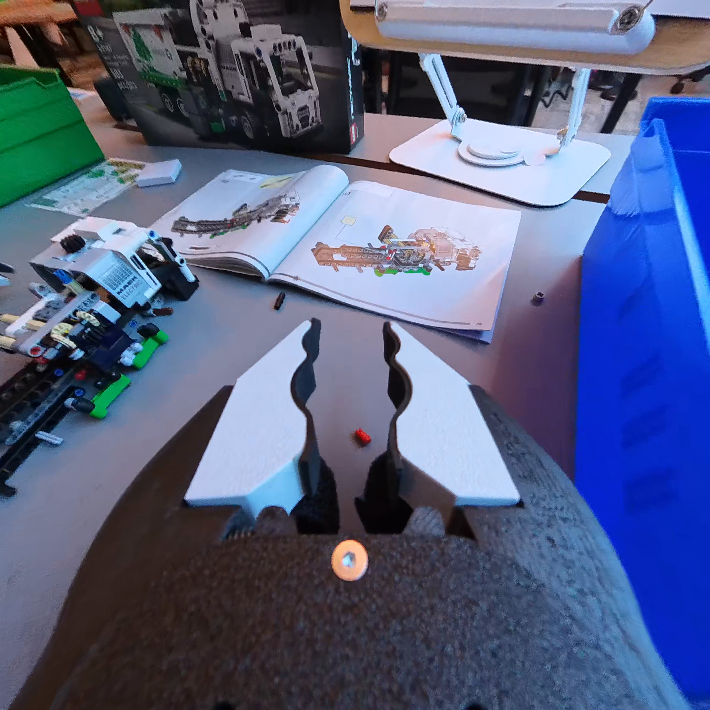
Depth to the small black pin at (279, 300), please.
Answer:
0.250 meters from the camera.
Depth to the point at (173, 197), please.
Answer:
0.382 meters from the camera.
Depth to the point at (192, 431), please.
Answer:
0.078 meters from the camera.
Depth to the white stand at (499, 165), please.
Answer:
0.346 meters from the camera.
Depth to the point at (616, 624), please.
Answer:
0.046 meters from the camera.
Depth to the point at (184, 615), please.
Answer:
0.044 meters from the camera.
